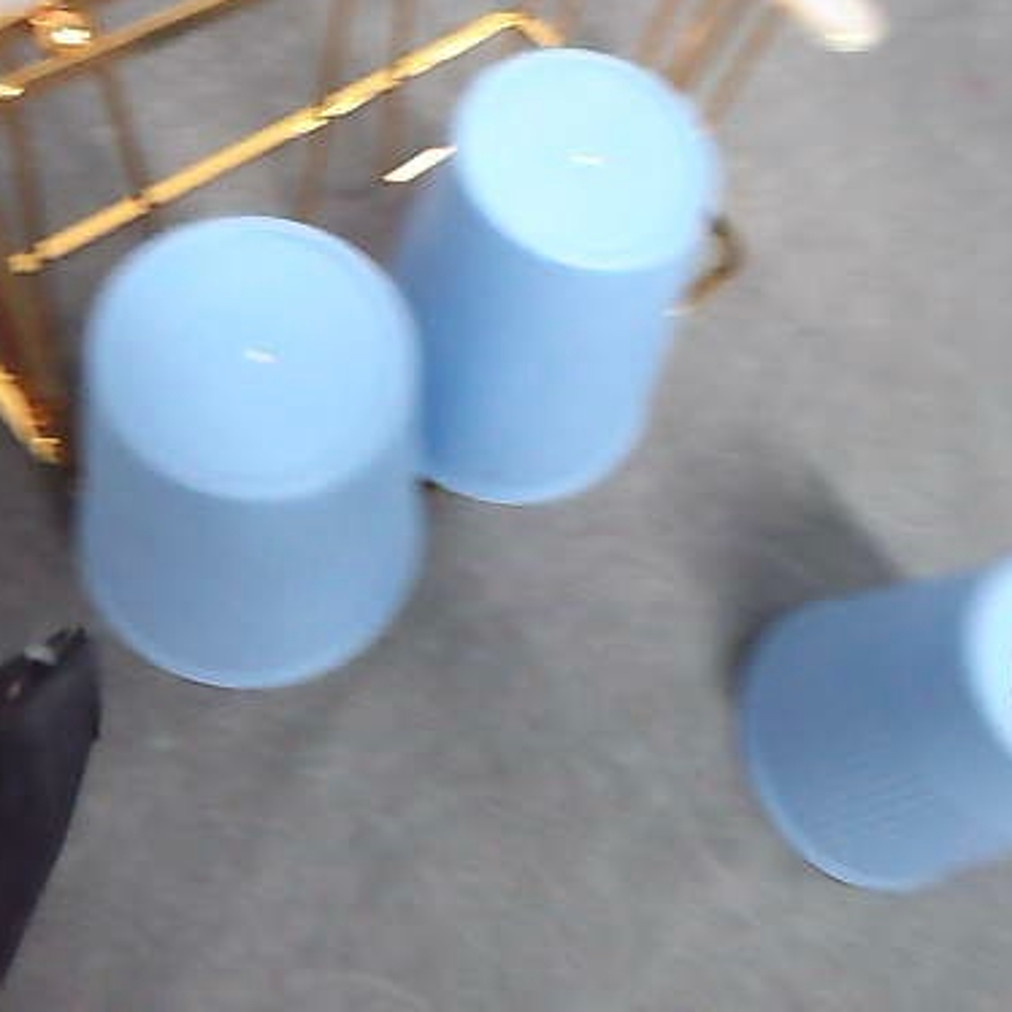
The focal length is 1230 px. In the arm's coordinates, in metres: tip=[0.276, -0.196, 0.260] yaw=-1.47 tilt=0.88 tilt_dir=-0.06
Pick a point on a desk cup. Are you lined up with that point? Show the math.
Desk cup: pixel (937, 729)
Going straight down, the gripper lands at: (397, 905)
Gap right in the picture ≈ 0.118 m
Gap up in the picture ≈ 0.031 m
Picture right, in the arm's axes = (cos(yaw), sin(yaw)) = (cos(-1.47), sin(-1.47)) = (0.101, -0.995)
Picture up, in the arm's axes = (-sin(yaw), cos(yaw)) = (0.995, 0.101)
Move = gap right × picture right + gap up × picture up = 0.118 × (0.101, -0.995) + 0.031 × (0.995, 0.101) = (0.043, -0.114) m
Goal = tip + move = (0.276, -0.196) + (0.043, -0.114) = (0.319, -0.310) m
Distance to move = √(0.043² + (-0.114)²) = 0.122 m
Lined up (within 0.02 m)? 0.122 ≥ 0.02, so no
